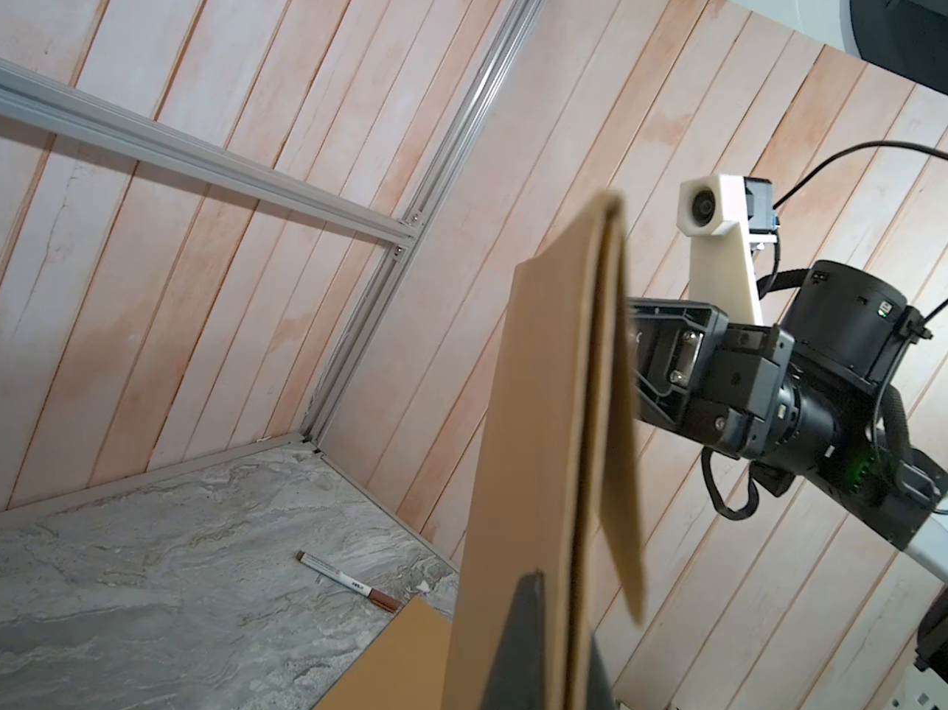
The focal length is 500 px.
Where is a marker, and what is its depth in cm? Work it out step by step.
Location: (310, 562)
Endpoints: (295, 555), (399, 609)
Apparent span = √((399 - 295)² + (609 - 555)²) = 117 px
Actual span ≈ 14.1 cm
Distance = focal length × actual span / apparent span = 500 × 14.1 / 117 = 60.3 cm
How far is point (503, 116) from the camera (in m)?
0.84
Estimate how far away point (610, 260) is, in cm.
8.6
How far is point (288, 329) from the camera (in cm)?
73.6
